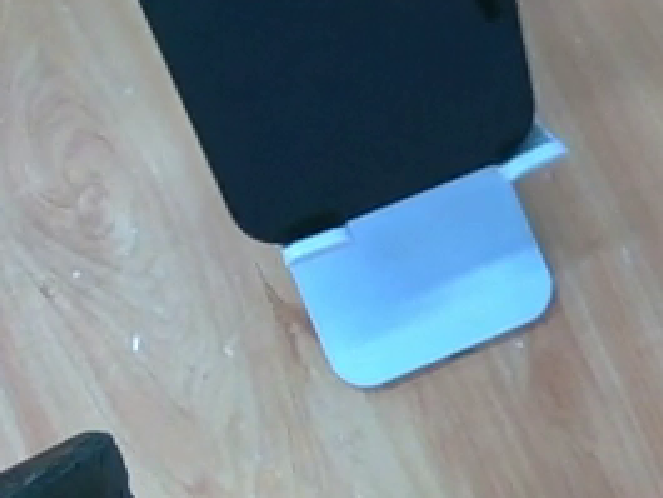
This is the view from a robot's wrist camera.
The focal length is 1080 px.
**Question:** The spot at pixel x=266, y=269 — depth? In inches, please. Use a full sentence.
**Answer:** In camera coordinates, the spot at pixel x=266, y=269 has a depth of 12.1 inches.

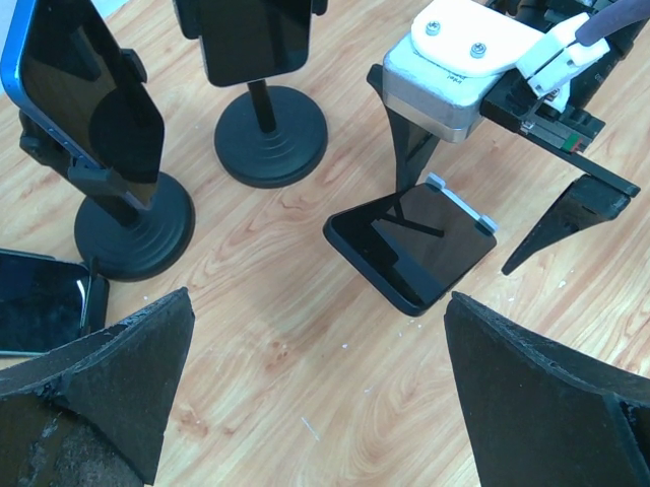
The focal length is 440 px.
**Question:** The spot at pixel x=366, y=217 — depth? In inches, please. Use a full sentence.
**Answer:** In camera coordinates, the spot at pixel x=366, y=217 has a depth of 9.8 inches.

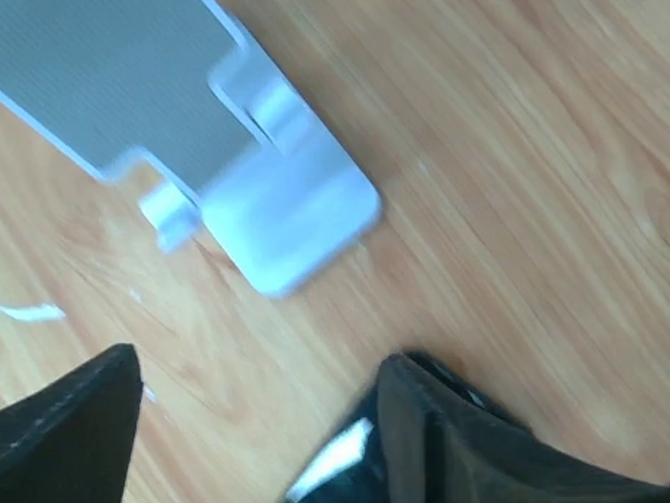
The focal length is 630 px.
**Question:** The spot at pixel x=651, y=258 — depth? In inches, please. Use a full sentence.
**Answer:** In camera coordinates, the spot at pixel x=651, y=258 has a depth of 9.9 inches.

